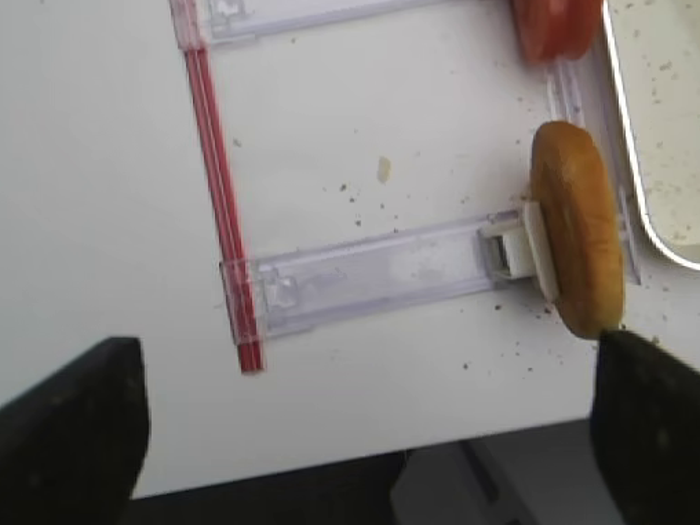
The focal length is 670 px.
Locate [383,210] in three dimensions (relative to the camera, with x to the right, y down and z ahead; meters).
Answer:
(0.016, -0.025, 0.317)

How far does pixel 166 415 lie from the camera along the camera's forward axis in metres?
0.323

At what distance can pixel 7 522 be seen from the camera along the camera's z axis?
0.080 metres

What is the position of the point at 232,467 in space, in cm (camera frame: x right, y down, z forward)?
(-5.5, 9.5, 32.4)

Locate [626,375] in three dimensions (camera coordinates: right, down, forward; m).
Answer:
(0.043, 0.018, 0.106)

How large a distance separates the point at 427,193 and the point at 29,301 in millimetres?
193

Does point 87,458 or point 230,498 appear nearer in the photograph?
point 87,458

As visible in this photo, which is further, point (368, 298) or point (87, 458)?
point (368, 298)

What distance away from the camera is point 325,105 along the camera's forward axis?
0.315 meters

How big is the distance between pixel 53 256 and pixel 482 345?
0.206m

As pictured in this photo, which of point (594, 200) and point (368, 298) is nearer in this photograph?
point (594, 200)

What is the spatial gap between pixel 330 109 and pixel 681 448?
249 mm

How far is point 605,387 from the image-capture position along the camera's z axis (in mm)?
114

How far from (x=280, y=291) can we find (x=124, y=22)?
0.477ft

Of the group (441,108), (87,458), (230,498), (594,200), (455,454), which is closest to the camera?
(87,458)

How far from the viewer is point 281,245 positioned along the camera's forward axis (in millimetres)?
318

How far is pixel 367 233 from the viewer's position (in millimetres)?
317

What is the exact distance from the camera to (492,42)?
1.021 ft

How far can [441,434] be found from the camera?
12.65 inches

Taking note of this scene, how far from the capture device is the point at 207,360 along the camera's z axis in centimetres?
32.2

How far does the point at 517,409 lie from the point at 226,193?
0.170m

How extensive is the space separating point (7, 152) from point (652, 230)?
0.294 meters

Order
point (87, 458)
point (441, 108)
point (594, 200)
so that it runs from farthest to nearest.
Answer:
1. point (441, 108)
2. point (594, 200)
3. point (87, 458)
